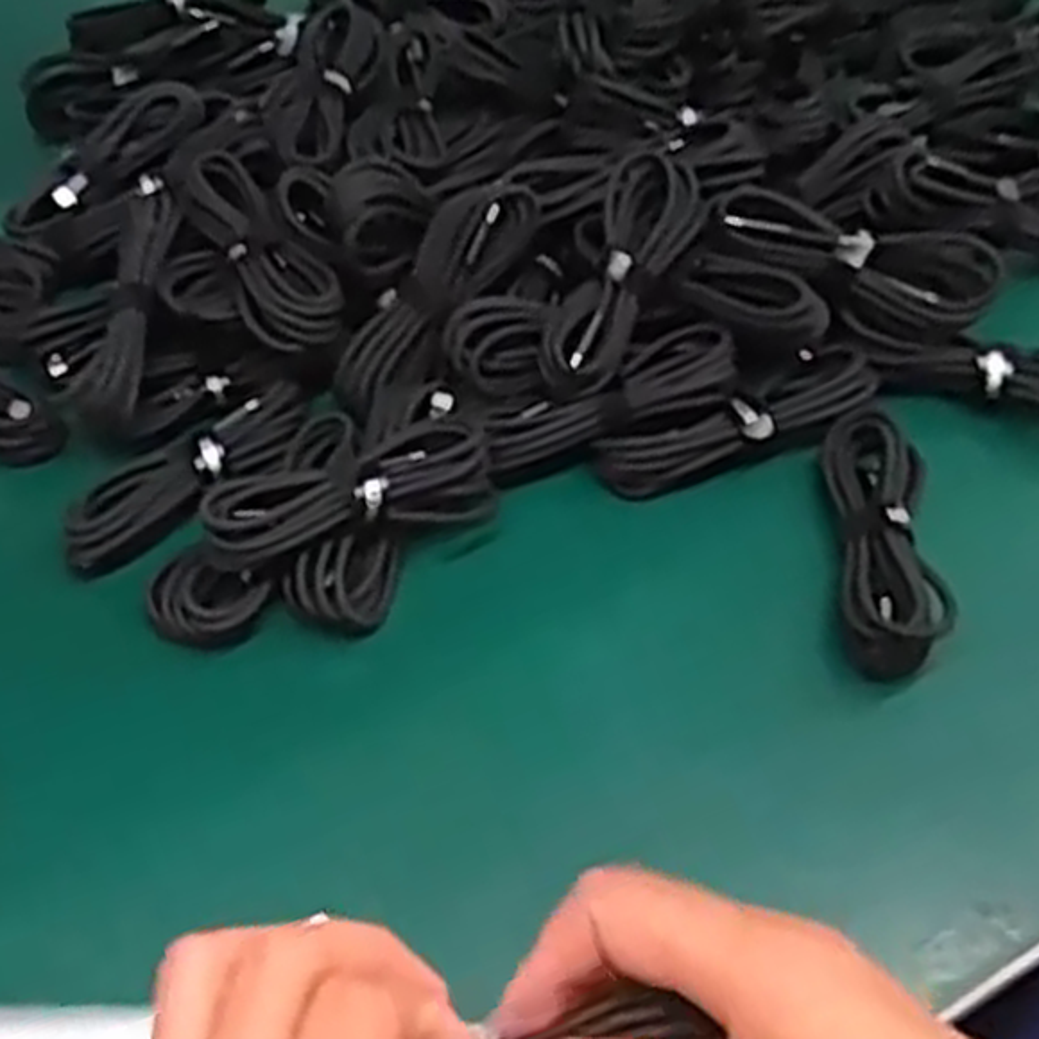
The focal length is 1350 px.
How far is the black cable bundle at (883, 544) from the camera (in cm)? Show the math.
Opposite edges: (860, 409), (909, 677)
Physical span ≈ 9.8 cm
Span in pixels = sqrt((909 - 860)^2 + (677 - 409)^2) = 272 px
Distance from the camera = focal length * physical span / span in pixels = 1350 * 9.8 / 272 = 48.6 cm
